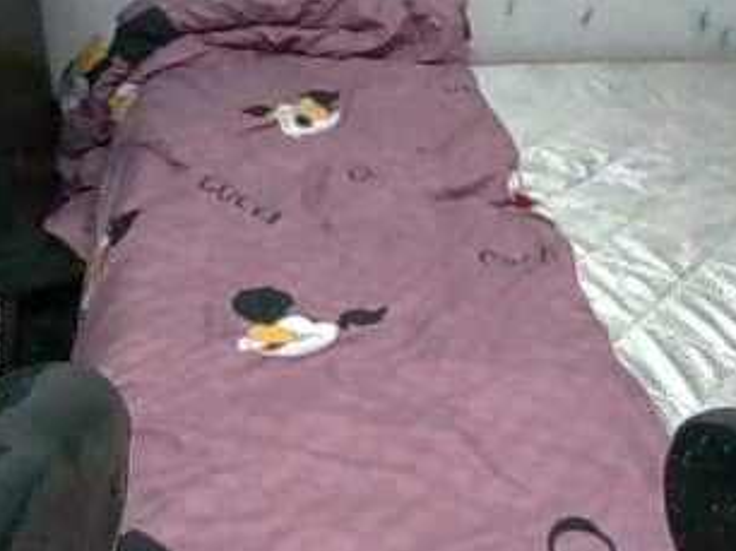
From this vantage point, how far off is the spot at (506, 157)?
1.094 metres
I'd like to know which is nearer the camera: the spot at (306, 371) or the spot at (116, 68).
the spot at (306, 371)
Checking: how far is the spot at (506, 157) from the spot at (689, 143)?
0.260 metres
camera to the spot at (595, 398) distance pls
0.708 metres
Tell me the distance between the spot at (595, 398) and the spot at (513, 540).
0.160 metres
